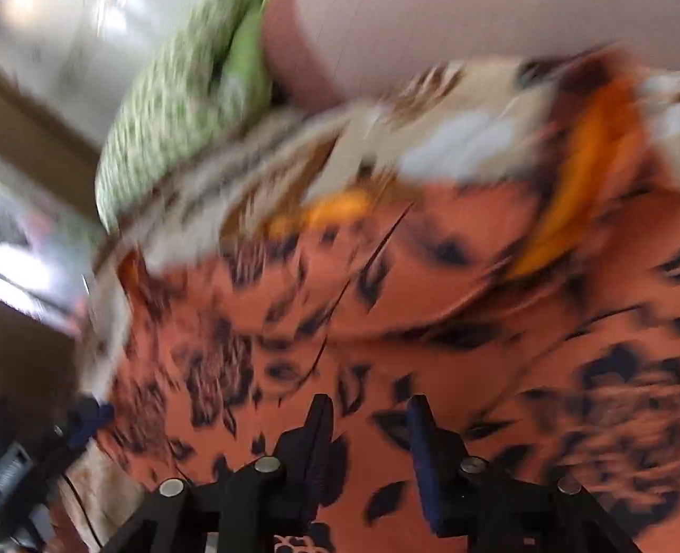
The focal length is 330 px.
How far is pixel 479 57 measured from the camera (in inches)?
10.75

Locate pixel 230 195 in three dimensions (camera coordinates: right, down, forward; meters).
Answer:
(-0.137, -0.103, 0.380)

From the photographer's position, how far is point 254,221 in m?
0.326

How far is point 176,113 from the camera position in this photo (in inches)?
14.06

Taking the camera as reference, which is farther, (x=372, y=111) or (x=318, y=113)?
(x=318, y=113)

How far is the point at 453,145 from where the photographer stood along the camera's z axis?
0.762 feet

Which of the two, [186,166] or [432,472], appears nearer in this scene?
[432,472]

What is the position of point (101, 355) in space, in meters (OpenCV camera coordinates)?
(-0.425, 0.121, 0.443)

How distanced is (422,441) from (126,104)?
0.654 metres

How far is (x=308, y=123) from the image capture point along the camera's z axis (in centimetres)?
39.9

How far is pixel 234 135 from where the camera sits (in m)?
0.389

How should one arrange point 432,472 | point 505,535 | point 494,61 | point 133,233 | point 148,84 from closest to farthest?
1. point 505,535
2. point 432,472
3. point 494,61
4. point 148,84
5. point 133,233

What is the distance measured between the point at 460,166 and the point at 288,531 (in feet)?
0.772

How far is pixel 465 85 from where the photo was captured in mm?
265

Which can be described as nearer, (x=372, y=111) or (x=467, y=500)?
(x=467, y=500)

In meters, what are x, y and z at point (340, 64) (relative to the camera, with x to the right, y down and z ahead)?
(-0.006, -0.264, 0.340)

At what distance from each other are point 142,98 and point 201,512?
22.05 inches

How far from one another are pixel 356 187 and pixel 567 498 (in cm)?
24.8

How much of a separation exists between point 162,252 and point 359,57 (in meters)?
0.367

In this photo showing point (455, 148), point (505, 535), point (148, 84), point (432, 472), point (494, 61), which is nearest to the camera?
point (505, 535)

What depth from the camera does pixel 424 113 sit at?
0.895 feet

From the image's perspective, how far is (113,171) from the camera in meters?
0.475

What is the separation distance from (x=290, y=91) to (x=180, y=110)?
0.155 metres
